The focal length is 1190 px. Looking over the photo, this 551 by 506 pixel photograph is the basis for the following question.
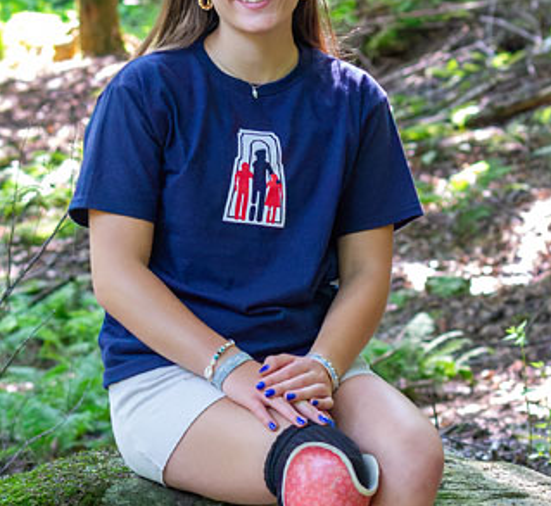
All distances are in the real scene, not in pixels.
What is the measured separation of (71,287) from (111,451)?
4.55 meters

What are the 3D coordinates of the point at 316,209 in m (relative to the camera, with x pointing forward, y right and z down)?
(3.20, 0.11, -0.11)

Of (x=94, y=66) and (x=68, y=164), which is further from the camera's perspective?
(x=94, y=66)

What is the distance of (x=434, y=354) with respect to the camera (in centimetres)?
659

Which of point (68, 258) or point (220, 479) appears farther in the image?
point (68, 258)

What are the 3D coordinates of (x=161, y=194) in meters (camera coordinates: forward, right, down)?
(3.16, -0.30, -0.15)

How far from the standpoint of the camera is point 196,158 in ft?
10.3

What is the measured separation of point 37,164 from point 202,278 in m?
7.97

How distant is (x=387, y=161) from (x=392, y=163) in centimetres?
2

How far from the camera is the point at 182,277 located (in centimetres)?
314

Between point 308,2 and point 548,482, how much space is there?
1.60m

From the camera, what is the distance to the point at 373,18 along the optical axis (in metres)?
12.7

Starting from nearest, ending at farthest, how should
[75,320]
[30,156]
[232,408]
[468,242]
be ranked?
1. [232,408]
2. [75,320]
3. [468,242]
4. [30,156]

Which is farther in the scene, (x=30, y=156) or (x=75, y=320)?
(x=30, y=156)

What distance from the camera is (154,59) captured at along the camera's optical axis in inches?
128

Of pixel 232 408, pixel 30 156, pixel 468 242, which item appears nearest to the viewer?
pixel 232 408

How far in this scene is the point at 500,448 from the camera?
16.9 feet

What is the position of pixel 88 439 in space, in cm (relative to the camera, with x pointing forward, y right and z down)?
(581, -92, 92)

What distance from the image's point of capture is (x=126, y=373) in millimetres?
3153

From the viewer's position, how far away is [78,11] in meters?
14.5

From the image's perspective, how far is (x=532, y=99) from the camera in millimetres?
9728

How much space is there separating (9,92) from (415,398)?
918 cm

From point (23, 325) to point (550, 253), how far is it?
3.49 meters
